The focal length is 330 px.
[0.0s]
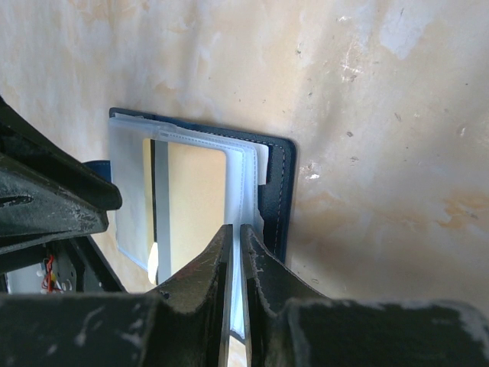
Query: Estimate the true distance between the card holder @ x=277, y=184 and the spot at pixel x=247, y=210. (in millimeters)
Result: 20 millimetres
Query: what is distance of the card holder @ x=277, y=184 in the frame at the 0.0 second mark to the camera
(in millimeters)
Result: 136 millimetres
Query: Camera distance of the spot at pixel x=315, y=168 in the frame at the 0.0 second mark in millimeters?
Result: 125 millimetres
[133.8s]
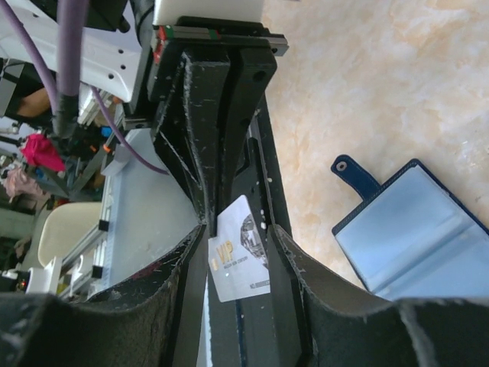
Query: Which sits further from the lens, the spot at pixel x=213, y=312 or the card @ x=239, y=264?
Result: The spot at pixel x=213, y=312
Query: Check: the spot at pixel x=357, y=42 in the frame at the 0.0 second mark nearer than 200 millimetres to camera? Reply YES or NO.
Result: YES
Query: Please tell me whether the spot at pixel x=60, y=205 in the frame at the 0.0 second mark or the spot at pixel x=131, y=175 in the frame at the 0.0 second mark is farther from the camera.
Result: The spot at pixel x=131, y=175 in the frame at the 0.0 second mark
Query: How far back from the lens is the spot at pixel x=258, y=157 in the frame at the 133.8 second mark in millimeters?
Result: 465 millimetres
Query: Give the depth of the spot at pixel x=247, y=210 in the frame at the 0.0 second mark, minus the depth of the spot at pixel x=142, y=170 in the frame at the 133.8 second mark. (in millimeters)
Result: -626 millimetres
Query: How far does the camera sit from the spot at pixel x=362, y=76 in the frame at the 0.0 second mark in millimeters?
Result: 106 millimetres
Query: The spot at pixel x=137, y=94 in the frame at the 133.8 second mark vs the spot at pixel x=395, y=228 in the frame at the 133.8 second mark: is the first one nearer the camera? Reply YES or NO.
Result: YES
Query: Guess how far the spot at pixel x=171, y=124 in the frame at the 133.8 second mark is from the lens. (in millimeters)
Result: 215 millimetres
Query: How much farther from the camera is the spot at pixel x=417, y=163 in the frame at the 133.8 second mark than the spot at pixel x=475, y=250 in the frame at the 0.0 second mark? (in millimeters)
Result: 190 millimetres
